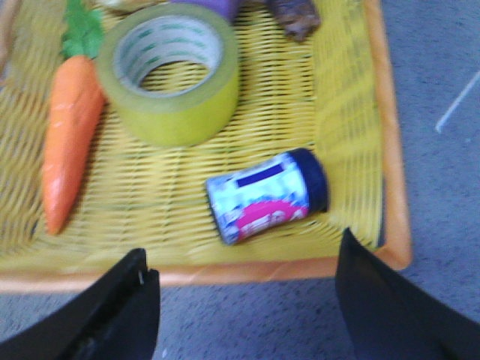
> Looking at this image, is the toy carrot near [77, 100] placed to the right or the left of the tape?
left
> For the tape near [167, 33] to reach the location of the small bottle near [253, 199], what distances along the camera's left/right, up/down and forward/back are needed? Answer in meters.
right 0.071, down 0.136 and back 0.082
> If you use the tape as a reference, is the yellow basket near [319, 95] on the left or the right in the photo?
right
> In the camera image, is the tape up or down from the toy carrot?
up
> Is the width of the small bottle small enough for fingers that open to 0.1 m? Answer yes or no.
yes
